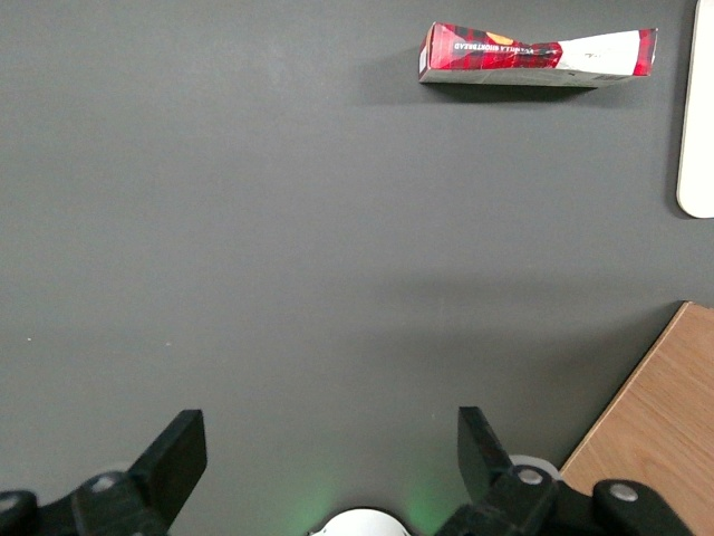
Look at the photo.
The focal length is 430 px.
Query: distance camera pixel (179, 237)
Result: 22.0 inches
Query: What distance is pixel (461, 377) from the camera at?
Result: 23.6 inches
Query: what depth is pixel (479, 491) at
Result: 4.8 inches
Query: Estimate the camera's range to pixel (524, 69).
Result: 16.4 inches
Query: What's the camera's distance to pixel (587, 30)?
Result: 19.1 inches
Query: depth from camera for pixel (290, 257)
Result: 22.1 inches
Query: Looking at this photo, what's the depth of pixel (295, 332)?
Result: 23.2 inches
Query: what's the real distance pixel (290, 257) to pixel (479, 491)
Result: 18.3 inches
